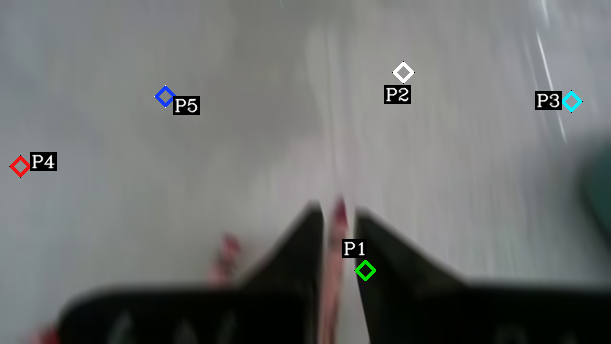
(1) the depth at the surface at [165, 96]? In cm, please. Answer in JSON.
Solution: {"value_cm": 22.4}
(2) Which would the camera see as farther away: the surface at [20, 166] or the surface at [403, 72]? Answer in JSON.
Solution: {"value": "surface at [403, 72]"}
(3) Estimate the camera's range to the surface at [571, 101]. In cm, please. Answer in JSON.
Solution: {"value_cm": 26.1}
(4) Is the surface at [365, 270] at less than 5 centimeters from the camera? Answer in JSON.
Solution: {"value": false}
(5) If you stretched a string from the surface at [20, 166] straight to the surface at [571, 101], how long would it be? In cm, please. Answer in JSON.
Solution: {"value_cm": 41.3}
